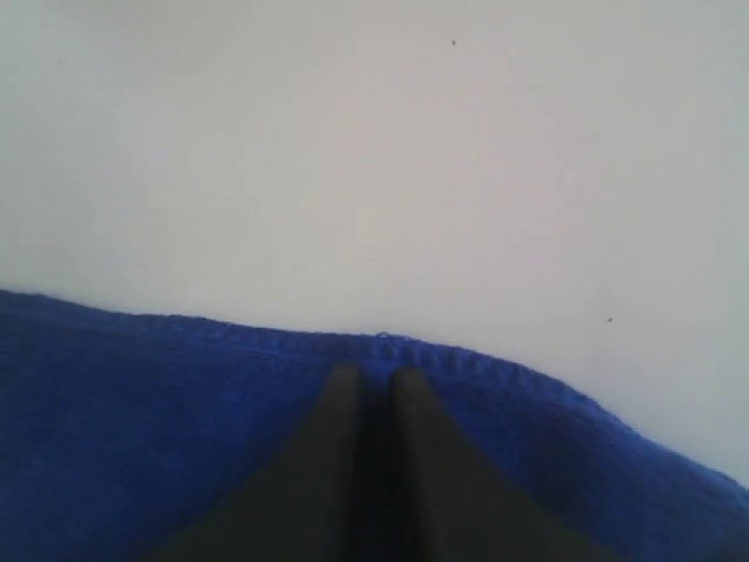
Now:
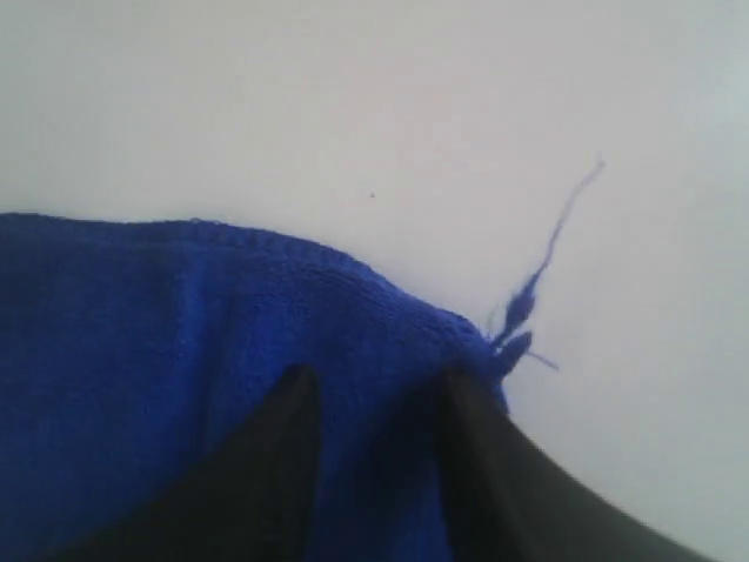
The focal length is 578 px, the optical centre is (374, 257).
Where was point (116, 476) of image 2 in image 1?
out of view
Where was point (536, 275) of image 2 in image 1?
out of view
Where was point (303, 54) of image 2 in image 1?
[519, 142]
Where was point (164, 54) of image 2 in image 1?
[358, 136]
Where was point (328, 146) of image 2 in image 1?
[550, 244]
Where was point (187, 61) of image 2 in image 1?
[384, 144]
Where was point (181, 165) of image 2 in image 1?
[374, 255]
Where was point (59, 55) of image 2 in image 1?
[242, 132]
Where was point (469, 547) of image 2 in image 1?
on the gripper
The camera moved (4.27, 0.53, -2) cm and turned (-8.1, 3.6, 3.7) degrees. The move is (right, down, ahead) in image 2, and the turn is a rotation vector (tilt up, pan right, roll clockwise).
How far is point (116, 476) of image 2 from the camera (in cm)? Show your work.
Match in image 1: out of view, so can't triangulate
Depth: about 13.1 cm
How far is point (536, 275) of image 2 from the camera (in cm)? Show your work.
Match in image 1: out of view, so can't triangulate
Depth: about 13.9 cm
